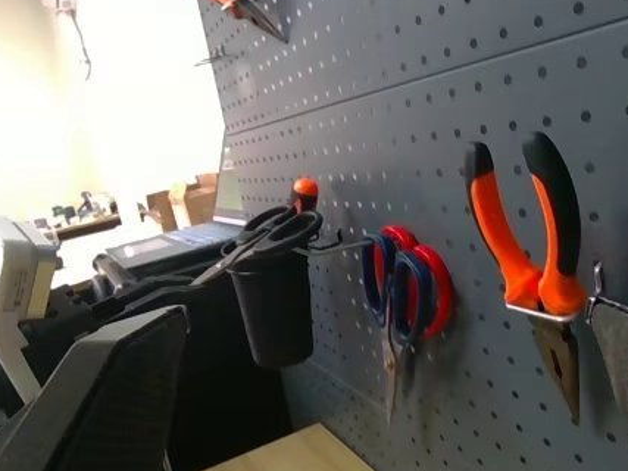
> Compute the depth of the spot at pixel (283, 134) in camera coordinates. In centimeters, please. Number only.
58.0
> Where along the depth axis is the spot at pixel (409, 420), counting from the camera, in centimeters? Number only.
48.7
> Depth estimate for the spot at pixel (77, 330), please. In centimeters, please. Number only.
30.3
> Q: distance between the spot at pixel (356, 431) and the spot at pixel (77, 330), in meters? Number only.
0.389
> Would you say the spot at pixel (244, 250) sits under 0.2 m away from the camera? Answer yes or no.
no
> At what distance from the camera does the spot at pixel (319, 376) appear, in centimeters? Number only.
67.7
